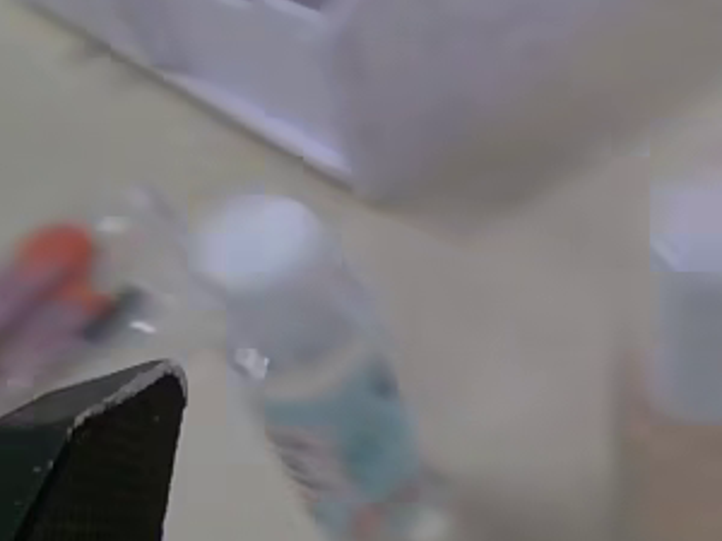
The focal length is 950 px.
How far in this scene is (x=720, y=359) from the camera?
0.156 m

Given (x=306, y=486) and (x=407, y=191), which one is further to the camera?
(x=407, y=191)

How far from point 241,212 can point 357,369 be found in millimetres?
39

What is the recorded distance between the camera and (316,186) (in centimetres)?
34.7

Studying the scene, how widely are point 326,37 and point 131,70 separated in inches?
6.43

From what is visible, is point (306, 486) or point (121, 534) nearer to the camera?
point (121, 534)

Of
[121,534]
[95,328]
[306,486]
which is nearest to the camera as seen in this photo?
[121,534]

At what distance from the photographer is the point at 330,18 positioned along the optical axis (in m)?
0.282

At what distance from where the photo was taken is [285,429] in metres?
0.196

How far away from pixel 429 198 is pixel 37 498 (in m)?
0.271

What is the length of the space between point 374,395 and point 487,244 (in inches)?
4.95

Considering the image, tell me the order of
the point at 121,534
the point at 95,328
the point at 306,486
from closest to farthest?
the point at 121,534 < the point at 306,486 < the point at 95,328

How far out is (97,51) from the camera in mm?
433

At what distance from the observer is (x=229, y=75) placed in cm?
35.2

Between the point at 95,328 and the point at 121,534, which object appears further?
the point at 95,328

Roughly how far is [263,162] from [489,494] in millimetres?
167

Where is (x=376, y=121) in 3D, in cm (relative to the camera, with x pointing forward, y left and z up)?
(31.3, -0.5, 4.9)

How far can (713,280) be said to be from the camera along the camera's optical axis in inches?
5.66

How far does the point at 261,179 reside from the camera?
35.7cm

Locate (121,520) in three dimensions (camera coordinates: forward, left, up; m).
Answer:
(0.083, 0.021, -0.022)

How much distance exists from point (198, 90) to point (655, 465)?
9.93 inches

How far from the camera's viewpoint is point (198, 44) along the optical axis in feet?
1.180

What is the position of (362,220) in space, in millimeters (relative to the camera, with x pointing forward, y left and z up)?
(332, -1, 18)
